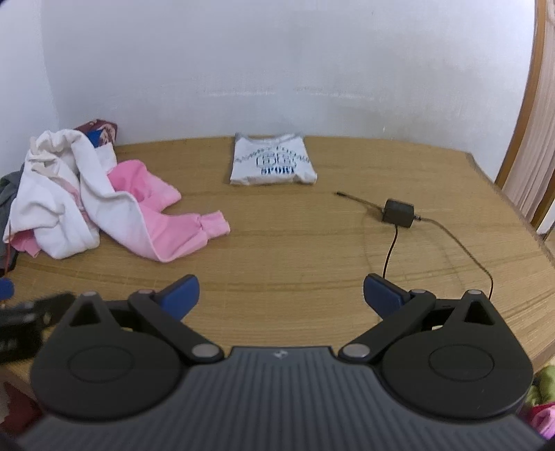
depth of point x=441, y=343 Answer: ~5.9 cm
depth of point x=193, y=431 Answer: ~3.6 cm
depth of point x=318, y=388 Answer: ~4.9 cm
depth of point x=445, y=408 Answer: ~3.8 cm
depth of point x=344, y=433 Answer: ~3.7 cm
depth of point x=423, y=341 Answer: ~6.2 cm
